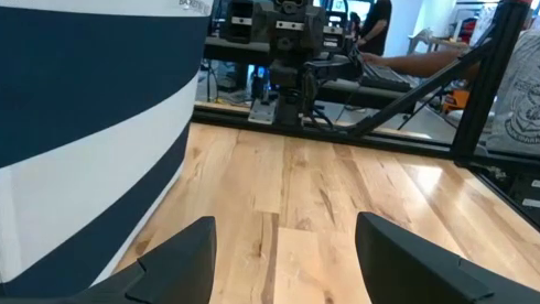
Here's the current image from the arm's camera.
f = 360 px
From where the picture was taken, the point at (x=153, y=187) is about 35 centimetres away.
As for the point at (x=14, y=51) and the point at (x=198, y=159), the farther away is the point at (x=198, y=159).
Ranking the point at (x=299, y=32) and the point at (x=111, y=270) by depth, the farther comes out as the point at (x=299, y=32).
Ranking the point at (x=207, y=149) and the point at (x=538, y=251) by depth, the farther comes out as the point at (x=207, y=149).
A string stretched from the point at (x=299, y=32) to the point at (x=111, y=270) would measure 45 centimetres.
